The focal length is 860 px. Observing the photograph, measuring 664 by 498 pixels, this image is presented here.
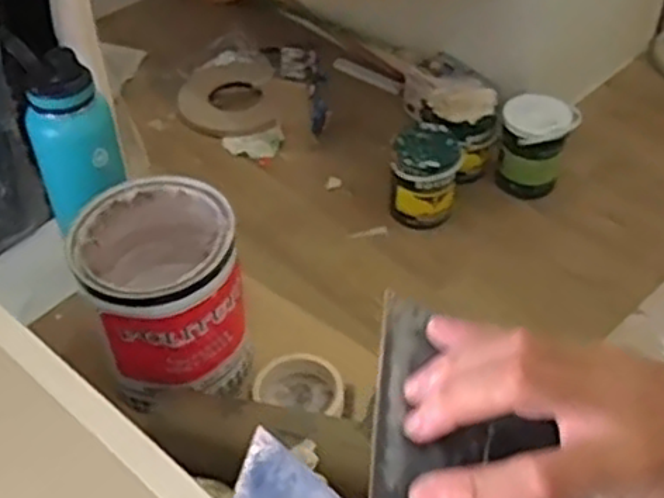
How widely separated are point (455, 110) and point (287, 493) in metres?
1.900

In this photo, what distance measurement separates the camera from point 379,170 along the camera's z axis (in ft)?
7.261

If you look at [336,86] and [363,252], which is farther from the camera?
[336,86]

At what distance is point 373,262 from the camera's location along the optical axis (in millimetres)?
2175

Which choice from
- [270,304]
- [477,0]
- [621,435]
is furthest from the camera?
[477,0]

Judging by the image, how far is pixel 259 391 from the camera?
929 mm

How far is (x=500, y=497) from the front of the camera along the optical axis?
12.60 inches

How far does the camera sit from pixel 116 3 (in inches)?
98.57

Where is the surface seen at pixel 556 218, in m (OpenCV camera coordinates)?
(0.562, -0.076, 2.157)

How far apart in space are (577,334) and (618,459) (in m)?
1.958

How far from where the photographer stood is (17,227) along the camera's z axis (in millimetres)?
1085

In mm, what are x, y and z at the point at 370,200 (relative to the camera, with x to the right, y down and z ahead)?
(99, -124, 2206)

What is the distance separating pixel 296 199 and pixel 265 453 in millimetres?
1947

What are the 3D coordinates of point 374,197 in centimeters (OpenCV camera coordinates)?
(10.9, -13.1, 220.1)

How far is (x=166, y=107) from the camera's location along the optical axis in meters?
2.442

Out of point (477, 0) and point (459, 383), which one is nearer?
point (459, 383)

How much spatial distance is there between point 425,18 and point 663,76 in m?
0.745

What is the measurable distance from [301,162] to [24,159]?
4.146ft

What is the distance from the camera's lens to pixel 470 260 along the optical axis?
222.5 centimetres

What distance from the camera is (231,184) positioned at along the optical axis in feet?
7.679

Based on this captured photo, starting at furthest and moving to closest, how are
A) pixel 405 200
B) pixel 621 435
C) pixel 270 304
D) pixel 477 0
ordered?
pixel 477 0 > pixel 405 200 > pixel 270 304 > pixel 621 435

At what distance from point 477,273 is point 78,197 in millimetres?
1433

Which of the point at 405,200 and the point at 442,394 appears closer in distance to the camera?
the point at 442,394
